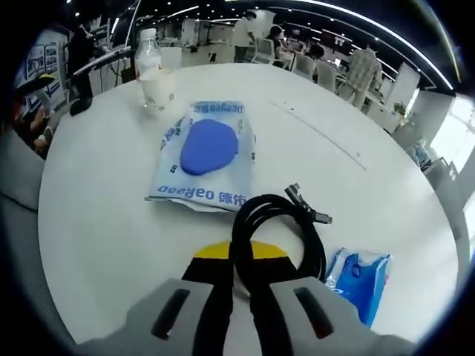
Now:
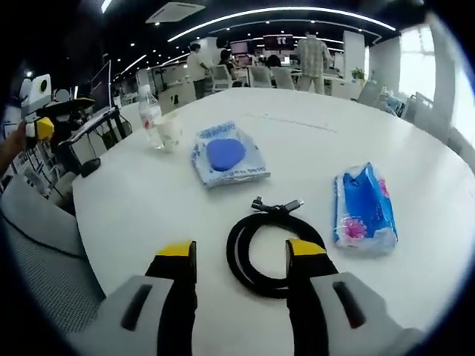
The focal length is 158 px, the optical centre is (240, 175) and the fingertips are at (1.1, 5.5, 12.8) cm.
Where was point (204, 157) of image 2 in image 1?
[182, 140]
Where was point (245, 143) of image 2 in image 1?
[242, 140]
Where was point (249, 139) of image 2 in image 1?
[251, 136]
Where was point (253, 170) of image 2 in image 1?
[227, 197]
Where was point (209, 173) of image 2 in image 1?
[169, 171]
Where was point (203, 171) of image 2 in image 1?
[164, 165]
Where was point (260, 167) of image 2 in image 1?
[240, 197]
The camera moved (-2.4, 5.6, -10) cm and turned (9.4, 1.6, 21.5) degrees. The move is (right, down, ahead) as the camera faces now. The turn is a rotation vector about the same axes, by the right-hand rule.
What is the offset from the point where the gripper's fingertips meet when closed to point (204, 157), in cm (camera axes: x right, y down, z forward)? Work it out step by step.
Match in image 1: (182, 140)
Lens distortion: small
With the camera's turn undone = (182, 140) rotated by (-9.4, -1.6, -21.5) degrees = (174, 190)
Parallax in y = 190 - 157 = 33 px
Pixels from centre = 190 - 175 = 15 px
Depth = (focal length × move down - pixels from centre × move ahead) / parallax = (158 × 5.6 - 15 × (-10)) / 33 = (884.8 - (-150)) / 33 = 1034.8 / 33 = 31.4 cm
Right of the camera ≈ -7.4 cm
Down from the camera ≈ -3.6 cm
Offset = (right, down, depth) - fingertips = (-7.4, -3.6, 31.4) - (1.1, 5.5, 12.8) = (-8.5, -9.1, 18.6) cm
Is that point where the fingertips would close? no
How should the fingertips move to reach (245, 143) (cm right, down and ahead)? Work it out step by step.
Match in image 1: (242, 140)
Lens distortion: small
With the camera's turn undone = (242, 140) rotated by (-9.4, -1.6, -21.5) degrees = (230, 168)
Parallax in y = 168 - 143 = 25 px
Pixels from centre = 168 - 175 = -7 px
Depth = (focal length × move down - pixels from centre × move ahead) / parallax = (158 × 5.6 - (-7) × (-10)) / 25 = (884.8 - 70) / 25 = 814.8 / 25 = 32.6 cm
Right of the camera = (x - centre x) × depth / focal length = (245 - 240) × 32.6 / 158 = 1.0 cm
Down from the camera = (y - centre y) × depth / focal length = (143 - 175) × 32.6 / 158 = -6.6 cm
Offset = (right, down, depth) - fingertips = (1.0, -6.6, 32.6) - (1.1, 5.5, 12.8) = (-0.1, -12.1, 19.8) cm
Is that point where the fingertips would close? no
